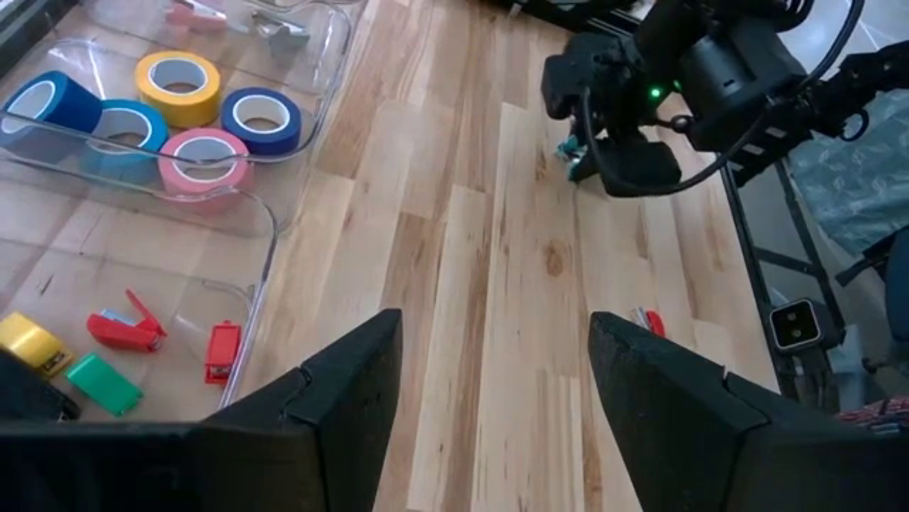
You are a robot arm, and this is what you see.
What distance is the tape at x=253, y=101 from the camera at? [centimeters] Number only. 38.6
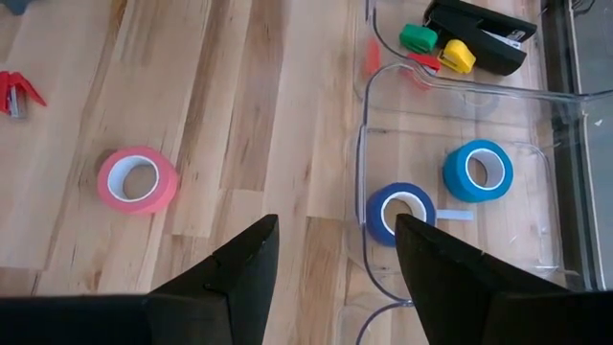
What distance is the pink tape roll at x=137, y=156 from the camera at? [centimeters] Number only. 27.9
